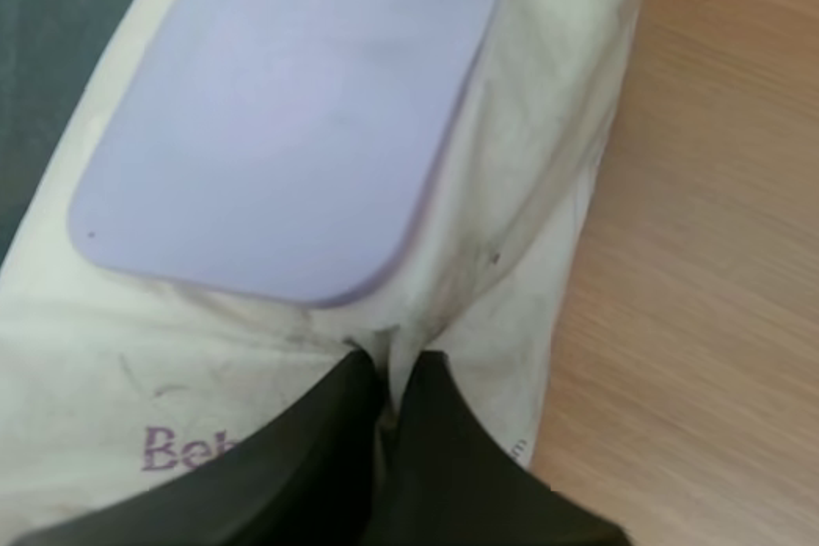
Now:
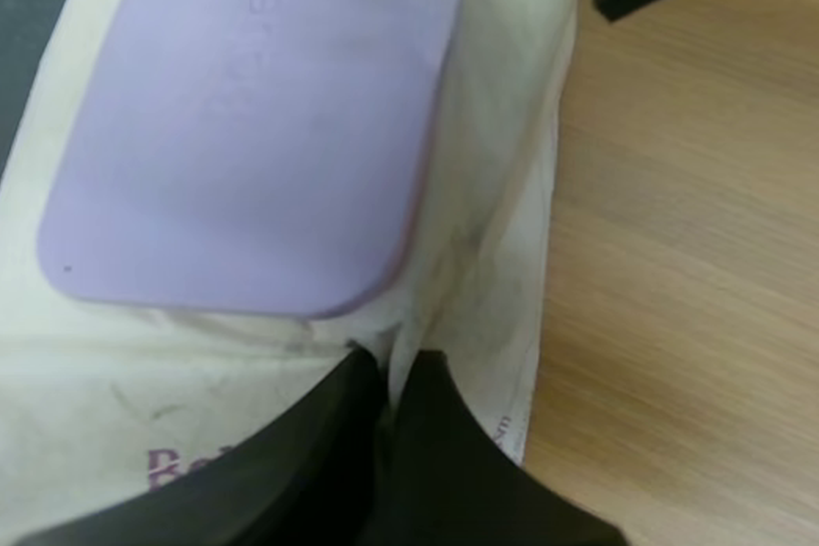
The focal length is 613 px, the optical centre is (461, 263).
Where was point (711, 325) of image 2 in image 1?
[723, 345]
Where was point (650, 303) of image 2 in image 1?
[664, 320]
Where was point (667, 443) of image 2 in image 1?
[675, 456]
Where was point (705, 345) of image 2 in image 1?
[716, 364]
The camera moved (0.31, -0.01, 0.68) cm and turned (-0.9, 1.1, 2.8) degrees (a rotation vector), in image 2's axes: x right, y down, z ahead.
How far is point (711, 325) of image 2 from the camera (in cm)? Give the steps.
In image 1: (723, 345)
Lens distortion: small
Without the rotation = (723, 345) rotated by (0.9, -1.1, -2.8) degrees = (712, 322)
Parallax in y = 322 - 325 = -3 px, too small to triangulate
Depth ≈ 15.7 cm
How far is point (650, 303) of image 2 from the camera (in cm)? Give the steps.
In image 1: (664, 320)
Lens distortion: small
Without the rotation = (664, 320) rotated by (0.9, -1.1, -2.8) degrees = (653, 300)
Parallax in x = 653 - 650 = 3 px, too small to triangulate
Depth ≈ 16.0 cm
